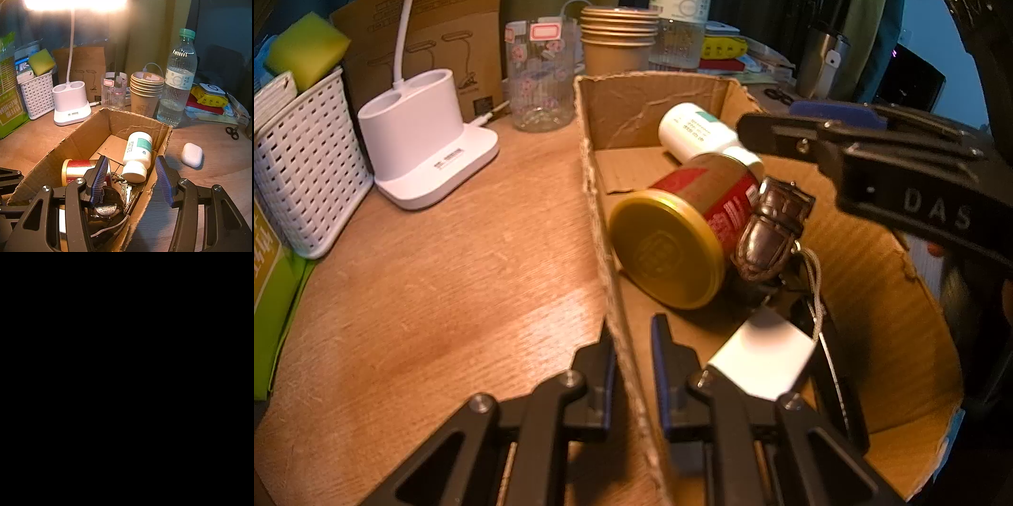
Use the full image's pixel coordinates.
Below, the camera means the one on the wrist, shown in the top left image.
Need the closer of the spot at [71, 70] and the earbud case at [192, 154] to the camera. I'd say the earbud case at [192, 154].
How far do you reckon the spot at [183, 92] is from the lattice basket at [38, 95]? Looks like 13.9 inches.
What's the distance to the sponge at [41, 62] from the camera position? Close to 8.4 inches.
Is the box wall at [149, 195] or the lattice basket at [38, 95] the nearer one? The nearer one is the box wall.
